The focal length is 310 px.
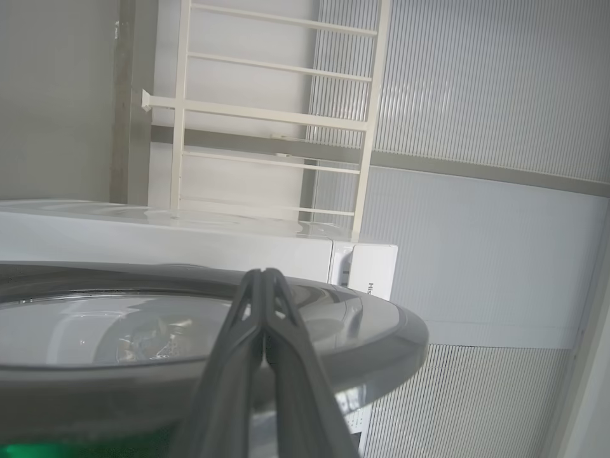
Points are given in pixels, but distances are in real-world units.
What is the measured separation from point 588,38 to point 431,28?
2.181ft

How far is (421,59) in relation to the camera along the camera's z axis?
1.198 metres

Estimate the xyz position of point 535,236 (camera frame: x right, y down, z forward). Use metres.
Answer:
(0.976, 0.031, 1.418)

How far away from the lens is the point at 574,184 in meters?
1.390

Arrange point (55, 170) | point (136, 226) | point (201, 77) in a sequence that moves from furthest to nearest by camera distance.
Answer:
point (201, 77)
point (55, 170)
point (136, 226)

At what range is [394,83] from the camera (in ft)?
3.921

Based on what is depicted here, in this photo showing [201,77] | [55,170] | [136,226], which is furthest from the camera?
[201,77]

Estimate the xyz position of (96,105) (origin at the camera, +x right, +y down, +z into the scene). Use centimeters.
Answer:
(-61.6, -36.5, 84.5)

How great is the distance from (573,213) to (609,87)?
529 millimetres

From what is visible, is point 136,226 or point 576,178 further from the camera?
point 576,178

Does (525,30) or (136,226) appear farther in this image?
(525,30)

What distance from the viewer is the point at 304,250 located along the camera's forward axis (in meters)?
0.469

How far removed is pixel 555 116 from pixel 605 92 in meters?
0.254

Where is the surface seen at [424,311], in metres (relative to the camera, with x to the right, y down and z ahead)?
(0.501, 0.353, 1.398)

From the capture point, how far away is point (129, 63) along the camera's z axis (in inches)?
36.13

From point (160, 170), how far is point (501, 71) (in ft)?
4.471

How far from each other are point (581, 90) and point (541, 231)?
588 millimetres

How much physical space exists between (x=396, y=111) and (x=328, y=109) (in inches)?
10.41

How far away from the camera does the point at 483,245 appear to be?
138.9 cm

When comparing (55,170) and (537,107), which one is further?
(537,107)

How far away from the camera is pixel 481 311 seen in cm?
145.1

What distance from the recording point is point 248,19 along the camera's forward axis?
1053 mm

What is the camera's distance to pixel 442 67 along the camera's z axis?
1217mm
